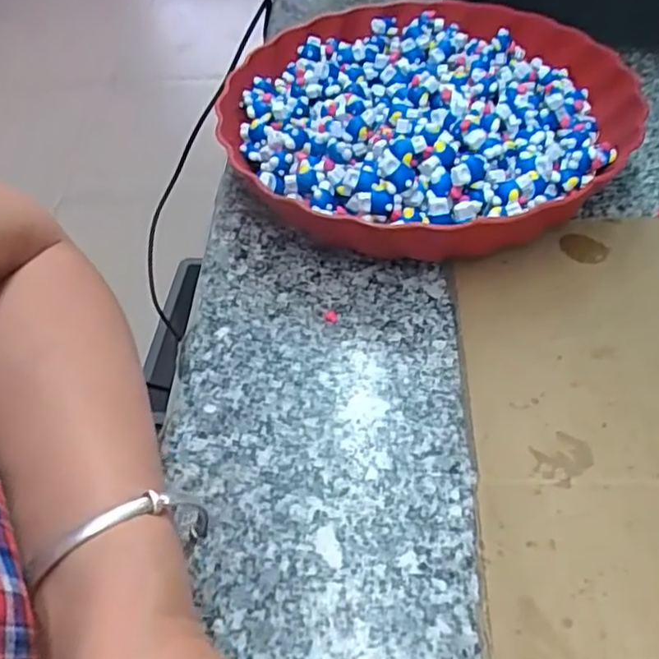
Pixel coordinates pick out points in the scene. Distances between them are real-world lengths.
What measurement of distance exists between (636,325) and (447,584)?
169mm

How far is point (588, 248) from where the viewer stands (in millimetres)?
355

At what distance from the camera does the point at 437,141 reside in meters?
0.32

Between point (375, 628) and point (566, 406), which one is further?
point (566, 406)

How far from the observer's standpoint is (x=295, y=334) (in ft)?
1.08

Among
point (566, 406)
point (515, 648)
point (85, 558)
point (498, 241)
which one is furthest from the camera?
point (498, 241)

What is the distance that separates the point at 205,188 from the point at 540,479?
1278 mm

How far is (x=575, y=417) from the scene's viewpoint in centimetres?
28.5

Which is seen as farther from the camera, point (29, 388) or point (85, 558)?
point (29, 388)

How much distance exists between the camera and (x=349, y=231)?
0.32 metres

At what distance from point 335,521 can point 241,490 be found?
0.143 ft

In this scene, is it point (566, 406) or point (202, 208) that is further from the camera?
point (202, 208)

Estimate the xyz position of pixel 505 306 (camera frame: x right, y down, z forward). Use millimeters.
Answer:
(91, -12, 328)

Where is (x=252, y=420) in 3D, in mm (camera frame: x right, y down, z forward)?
(-36, 43, 300)

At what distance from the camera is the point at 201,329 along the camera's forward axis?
336 mm

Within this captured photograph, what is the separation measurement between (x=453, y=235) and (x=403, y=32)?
8.45 inches

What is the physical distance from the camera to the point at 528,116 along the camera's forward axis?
1.235ft

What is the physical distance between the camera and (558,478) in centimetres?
26.9

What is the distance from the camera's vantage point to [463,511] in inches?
10.46

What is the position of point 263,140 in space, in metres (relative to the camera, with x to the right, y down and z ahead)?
(-0.040, -0.113, 0.381)

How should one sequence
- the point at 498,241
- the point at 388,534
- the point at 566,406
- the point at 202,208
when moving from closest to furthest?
the point at 388,534 → the point at 566,406 → the point at 498,241 → the point at 202,208

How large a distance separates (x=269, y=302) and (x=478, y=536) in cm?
16.2

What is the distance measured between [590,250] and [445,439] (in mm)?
148
